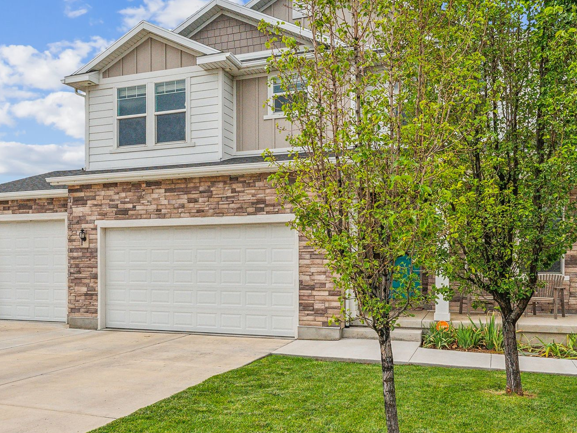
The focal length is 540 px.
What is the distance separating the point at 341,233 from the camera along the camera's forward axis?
4.50 m

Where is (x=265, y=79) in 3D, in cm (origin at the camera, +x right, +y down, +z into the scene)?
(-58, -340, 1317)

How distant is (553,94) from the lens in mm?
6100

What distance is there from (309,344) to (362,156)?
20.9ft

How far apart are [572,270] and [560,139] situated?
601 cm

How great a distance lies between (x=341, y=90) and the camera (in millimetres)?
4932

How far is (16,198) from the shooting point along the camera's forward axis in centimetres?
1353

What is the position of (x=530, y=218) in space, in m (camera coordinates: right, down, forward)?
(2.77, 0.02, 6.24)

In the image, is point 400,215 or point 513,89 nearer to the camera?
point 400,215

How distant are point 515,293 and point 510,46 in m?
3.02

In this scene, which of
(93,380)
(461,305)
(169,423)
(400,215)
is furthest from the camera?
(461,305)

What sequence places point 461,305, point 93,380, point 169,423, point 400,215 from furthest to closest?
point 461,305, point 93,380, point 169,423, point 400,215

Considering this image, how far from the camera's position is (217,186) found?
1125cm

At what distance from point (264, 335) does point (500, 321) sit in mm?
4502

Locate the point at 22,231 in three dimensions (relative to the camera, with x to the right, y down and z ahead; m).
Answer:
(-6.86, 0.38, 13.74)

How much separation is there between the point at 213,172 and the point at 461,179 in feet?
20.2

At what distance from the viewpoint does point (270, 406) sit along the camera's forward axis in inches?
245

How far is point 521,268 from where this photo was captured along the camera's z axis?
6515 mm

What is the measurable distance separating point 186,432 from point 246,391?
157cm

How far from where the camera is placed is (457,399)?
21.5 ft

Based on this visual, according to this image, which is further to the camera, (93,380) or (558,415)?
(93,380)

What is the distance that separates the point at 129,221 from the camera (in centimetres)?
1204
